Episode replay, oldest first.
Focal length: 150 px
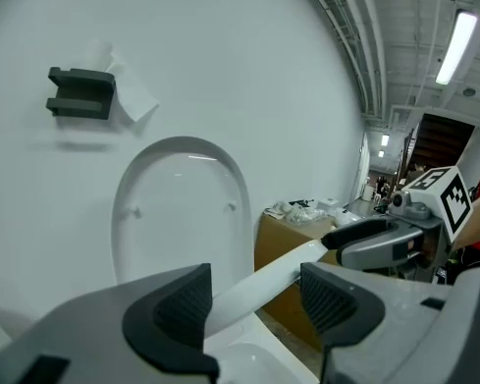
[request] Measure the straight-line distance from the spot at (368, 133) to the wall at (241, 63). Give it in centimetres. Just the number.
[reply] 515.0
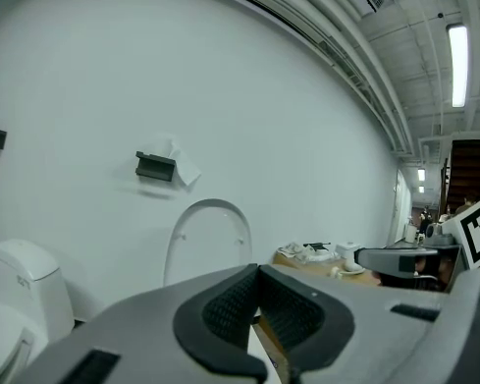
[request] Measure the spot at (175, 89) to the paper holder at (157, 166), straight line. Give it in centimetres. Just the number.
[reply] 43.6
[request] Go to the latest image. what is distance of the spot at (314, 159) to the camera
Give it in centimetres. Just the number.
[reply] 113.4
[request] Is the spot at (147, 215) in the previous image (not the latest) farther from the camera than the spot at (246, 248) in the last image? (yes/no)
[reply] No.
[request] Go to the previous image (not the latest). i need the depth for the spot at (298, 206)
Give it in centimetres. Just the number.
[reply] 92.2
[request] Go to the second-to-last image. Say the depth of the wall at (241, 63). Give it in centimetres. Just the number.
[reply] 53.5
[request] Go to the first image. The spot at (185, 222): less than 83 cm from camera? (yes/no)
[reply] Yes.
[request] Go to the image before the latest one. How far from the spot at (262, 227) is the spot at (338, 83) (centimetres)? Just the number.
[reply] 185.6
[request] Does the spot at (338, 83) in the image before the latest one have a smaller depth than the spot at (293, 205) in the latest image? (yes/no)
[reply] No.
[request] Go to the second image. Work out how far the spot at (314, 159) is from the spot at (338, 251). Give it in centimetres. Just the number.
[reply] 88.6
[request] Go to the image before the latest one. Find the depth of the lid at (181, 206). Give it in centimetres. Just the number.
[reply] 36.3
